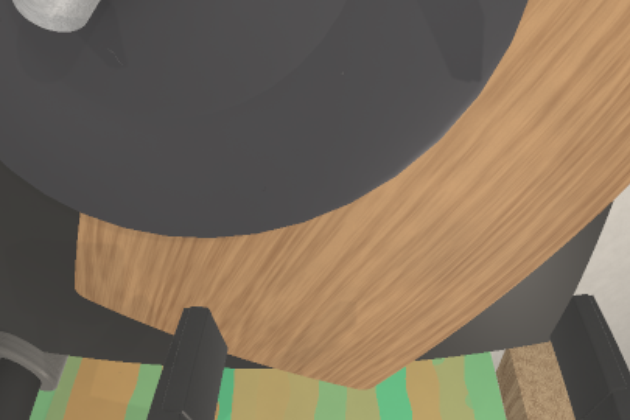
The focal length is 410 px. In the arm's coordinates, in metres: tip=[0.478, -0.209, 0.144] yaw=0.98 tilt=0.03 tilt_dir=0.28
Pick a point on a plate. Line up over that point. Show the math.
Plate: at (231, 10)
Where the gripper would land: (377, 173)
Gap right in the picture ≈ -0.053 m
Gap up in the picture ≈ 0.076 m
Picture right, in the arm's axes = (cos(yaw), sin(yaw)) = (cos(0.98), sin(0.98)) = (0.557, 0.830)
Picture up, in the arm's axes = (-sin(yaw), cos(yaw)) = (-0.830, 0.557)
Move = gap right × picture right + gap up × picture up = -0.053 × (0.557, 0.830) + 0.076 × (-0.830, 0.557) = (-0.093, -0.002) m
Goal = tip + move = (0.478, -0.209) + (-0.093, -0.002) = (0.385, -0.211) m
Length of the move = √((-0.093)² + (-0.002)²) = 0.093 m
Lined up before moving (within 0.02 m)? 0.093 ≥ 0.02, so no
